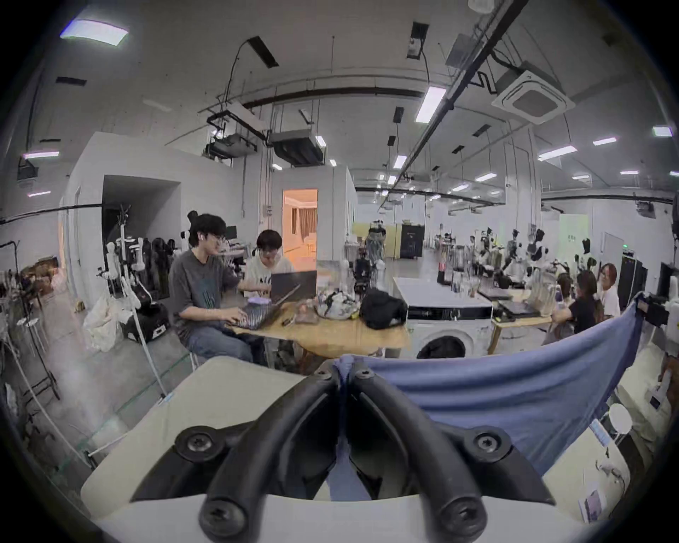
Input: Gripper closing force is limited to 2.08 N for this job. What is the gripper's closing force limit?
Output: 2.08 N
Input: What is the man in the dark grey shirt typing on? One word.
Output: Laptop
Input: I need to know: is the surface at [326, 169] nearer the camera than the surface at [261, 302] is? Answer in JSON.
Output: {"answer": false}
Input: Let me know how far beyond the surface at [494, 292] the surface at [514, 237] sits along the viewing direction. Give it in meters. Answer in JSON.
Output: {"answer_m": 2.30}
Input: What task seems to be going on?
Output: The gripper seems to be lifting or spreading out a blue cloth, perhaps to fold it.
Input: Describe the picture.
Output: A fisheye view from a robot gripper holding a blue cloth over a pale surface, with people seated at tables, a white washing machine and various equipment in a large workshop-like room.
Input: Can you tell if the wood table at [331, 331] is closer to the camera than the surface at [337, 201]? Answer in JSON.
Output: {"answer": true}
